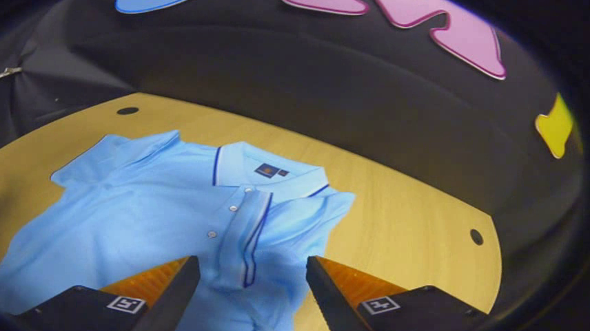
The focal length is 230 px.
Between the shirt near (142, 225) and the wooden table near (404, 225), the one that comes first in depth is the shirt.
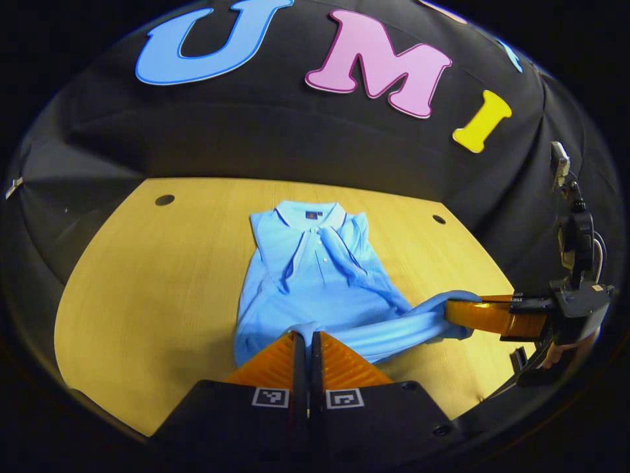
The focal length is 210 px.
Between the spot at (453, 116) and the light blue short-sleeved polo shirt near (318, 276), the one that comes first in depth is the light blue short-sleeved polo shirt near (318, 276).
